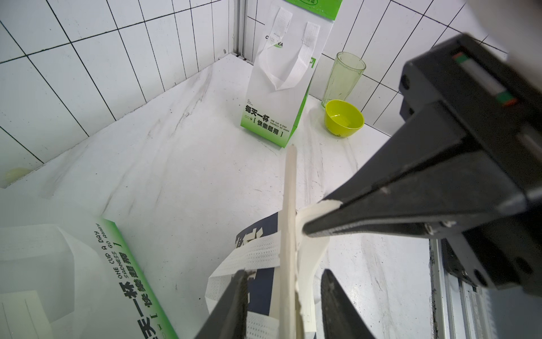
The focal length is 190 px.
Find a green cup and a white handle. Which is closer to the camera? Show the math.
Green cup: pixel (347, 69), depth ≈ 48.0 cm
White handle: pixel (283, 19), depth ≈ 34.3 cm
Depths: 34.3 < 48.0
Closer to the camera: white handle
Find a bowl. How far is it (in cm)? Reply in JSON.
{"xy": [343, 114], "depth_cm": 56.1}
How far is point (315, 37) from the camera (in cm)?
33.9
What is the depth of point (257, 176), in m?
0.399
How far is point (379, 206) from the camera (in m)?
0.083
